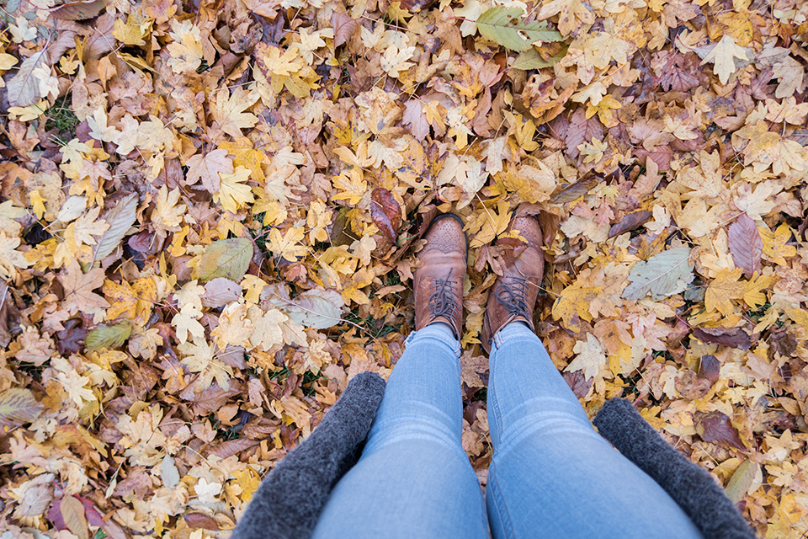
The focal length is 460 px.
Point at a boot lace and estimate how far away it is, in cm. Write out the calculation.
Pixel: (443, 297)
Endpoints: (442, 316), (449, 269)
Span in pixels = sqrt((449 - 442)**2 + (316 - 269)**2) = 48 px
True span ~ 8.6 cm
Depth = focal length * true span / span in pixels = 460 * 8.6 / 48 = 82.4 cm
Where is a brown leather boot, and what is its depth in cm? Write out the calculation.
Pixel: (517, 284)
Endpoints: (490, 351), (537, 221)
Span in pixels = sqrt((537 - 490)**2 + (351 - 221)**2) = 138 px
True span ~ 25.8 cm
Depth = focal length * true span / span in pixels = 460 * 25.8 / 138 = 86.0 cm
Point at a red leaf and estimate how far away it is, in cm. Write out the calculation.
Pixel: (746, 245)
Endpoints: (741, 215), (751, 278)
Span in pixels = sqrt((751 - 741)**2 + (278 - 215)**2) = 64 px
True span ~ 10.9 cm
Depth = focal length * true span / span in pixels = 460 * 10.9 / 64 = 78.3 cm
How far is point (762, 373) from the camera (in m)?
0.811
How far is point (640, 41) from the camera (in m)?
0.760
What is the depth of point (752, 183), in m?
0.785
